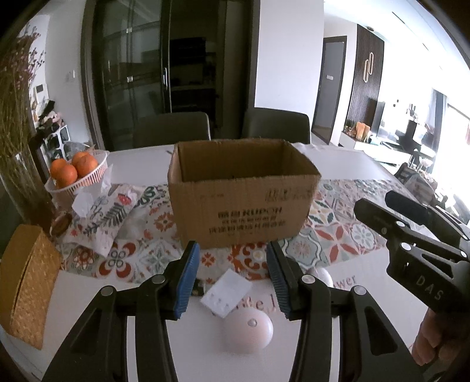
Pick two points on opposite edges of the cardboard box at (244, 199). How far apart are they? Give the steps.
True size ~ 20.2 cm
Edge pixels: (242, 139), (247, 243)
Size in the image = sqrt((247 - 242)**2 + (243 - 139)**2) = 104 px
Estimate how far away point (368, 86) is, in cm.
183.9
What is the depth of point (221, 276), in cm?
27.0
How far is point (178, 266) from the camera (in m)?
0.09
